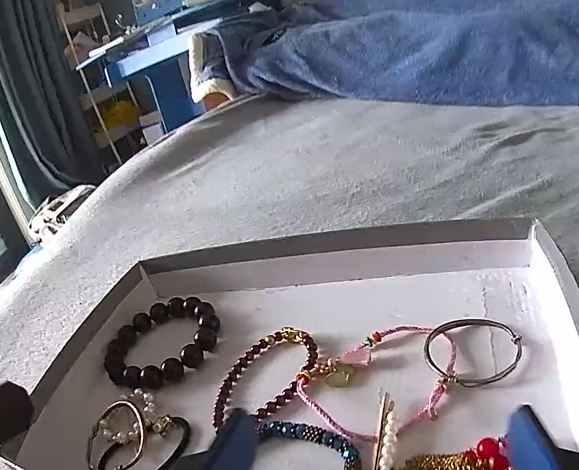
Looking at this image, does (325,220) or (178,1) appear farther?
(178,1)

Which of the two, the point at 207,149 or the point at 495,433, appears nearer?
the point at 495,433

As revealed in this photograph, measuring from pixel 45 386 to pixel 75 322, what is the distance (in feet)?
0.449

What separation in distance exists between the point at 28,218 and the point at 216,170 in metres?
1.679

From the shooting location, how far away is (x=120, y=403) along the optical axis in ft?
0.726

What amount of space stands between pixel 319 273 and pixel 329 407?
107mm

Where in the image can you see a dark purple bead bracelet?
[264, 367]

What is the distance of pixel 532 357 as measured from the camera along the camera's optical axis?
0.573 ft

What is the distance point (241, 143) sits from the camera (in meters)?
0.725

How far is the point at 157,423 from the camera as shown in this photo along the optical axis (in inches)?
8.20

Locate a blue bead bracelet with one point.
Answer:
[308,466]

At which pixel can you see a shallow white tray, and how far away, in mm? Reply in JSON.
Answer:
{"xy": [575, 299], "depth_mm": 159}

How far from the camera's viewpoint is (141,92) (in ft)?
6.841

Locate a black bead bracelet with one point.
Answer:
(162, 350)

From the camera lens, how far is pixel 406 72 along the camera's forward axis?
789 mm

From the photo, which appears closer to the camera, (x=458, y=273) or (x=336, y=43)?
(x=458, y=273)

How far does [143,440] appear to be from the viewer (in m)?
0.198

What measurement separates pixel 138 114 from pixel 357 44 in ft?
5.383

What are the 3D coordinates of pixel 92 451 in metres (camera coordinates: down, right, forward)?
(0.118, -0.123, 0.206)

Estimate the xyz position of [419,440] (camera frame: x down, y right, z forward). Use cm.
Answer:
(8.8, 5.4, 15.9)

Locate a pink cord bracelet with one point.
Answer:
[377, 381]

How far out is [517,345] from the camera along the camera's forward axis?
0.184 m

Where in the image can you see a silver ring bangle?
[474, 362]
